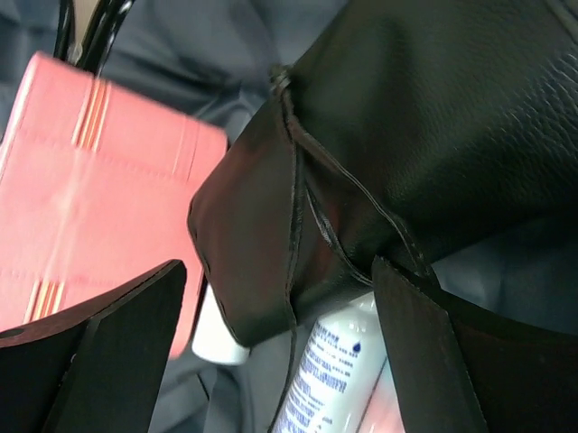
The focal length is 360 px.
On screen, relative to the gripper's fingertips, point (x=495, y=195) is higher.
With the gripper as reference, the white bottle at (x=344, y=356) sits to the right.
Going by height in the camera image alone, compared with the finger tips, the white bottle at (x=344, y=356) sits lower.
